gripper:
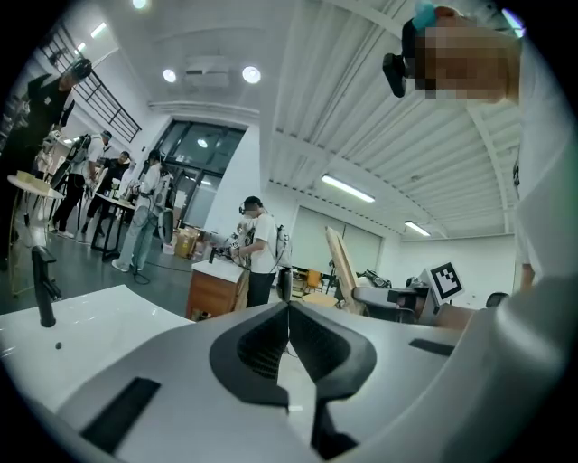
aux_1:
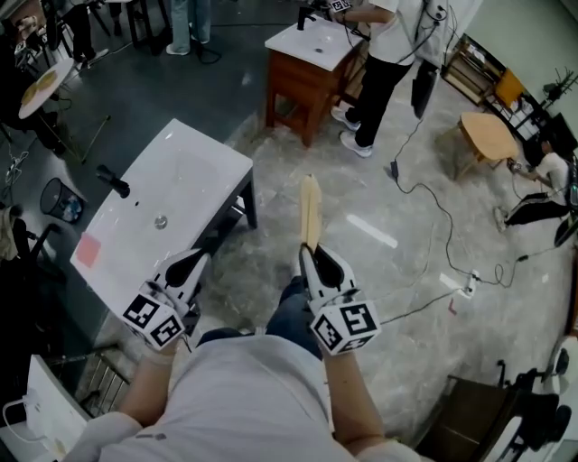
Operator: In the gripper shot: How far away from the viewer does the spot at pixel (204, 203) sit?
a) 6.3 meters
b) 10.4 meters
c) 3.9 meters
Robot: c
